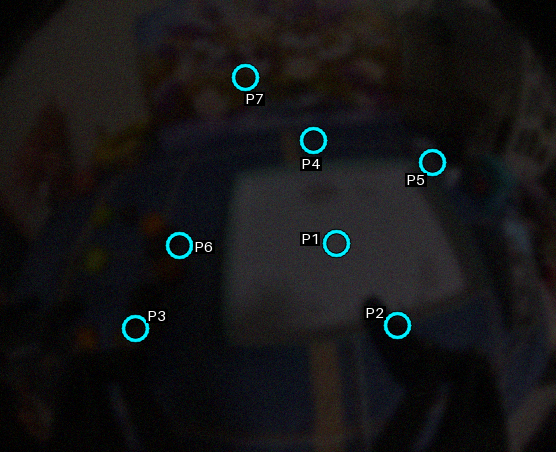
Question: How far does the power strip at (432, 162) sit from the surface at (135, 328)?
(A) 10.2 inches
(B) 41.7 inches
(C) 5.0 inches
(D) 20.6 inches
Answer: D

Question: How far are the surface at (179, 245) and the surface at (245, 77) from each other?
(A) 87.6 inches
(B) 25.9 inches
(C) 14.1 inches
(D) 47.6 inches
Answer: C

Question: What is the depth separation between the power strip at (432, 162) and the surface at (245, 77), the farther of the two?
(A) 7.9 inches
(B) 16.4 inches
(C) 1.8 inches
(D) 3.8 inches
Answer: C

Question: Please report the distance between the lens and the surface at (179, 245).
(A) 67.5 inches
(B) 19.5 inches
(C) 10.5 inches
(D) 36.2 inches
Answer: C

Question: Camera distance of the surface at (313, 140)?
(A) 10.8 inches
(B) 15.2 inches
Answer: B

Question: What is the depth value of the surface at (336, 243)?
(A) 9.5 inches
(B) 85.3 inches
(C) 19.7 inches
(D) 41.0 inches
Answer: A

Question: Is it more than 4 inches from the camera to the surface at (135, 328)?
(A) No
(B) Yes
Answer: B

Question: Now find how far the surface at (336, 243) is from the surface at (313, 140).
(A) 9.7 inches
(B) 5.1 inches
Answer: A

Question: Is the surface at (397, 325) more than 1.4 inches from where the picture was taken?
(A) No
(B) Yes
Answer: B

